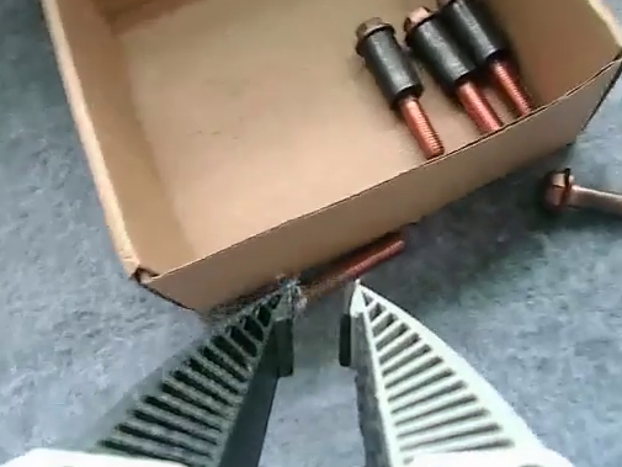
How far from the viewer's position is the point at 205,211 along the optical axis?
0.746 ft

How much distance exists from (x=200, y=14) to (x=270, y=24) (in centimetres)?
3.3

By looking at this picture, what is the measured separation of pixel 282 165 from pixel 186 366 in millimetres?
138

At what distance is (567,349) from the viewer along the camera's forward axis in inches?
8.29

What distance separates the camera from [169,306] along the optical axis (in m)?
0.220

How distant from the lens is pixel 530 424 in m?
0.205

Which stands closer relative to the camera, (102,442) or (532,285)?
(102,442)

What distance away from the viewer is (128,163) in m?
0.206

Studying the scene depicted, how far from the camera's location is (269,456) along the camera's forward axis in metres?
0.206

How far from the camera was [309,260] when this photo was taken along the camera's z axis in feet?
0.698

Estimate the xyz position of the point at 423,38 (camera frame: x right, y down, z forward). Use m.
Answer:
(0.046, -0.081, 0.229)

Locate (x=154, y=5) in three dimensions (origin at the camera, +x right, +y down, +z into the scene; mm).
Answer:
(-73, -106, 257)

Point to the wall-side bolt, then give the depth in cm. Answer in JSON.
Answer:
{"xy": [354, 263], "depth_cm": 21.9}

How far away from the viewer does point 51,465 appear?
0.245 feet

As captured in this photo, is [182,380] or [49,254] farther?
[49,254]

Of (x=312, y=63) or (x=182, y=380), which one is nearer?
(x=182, y=380)

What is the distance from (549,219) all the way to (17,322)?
0.704 feet

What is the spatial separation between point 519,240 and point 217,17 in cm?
16.3
